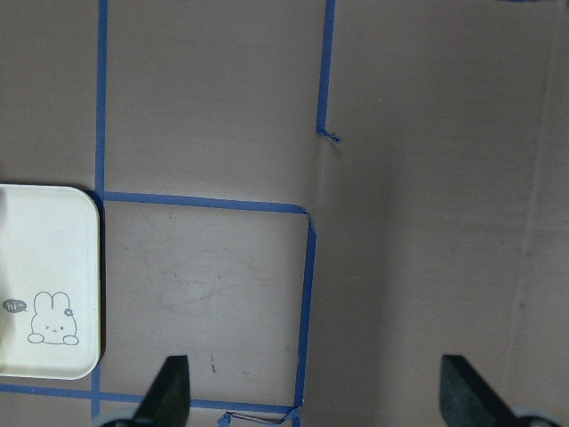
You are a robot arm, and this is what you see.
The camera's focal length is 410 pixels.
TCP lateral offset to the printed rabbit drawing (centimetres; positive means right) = -28.5
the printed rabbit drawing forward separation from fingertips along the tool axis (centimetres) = 30.7
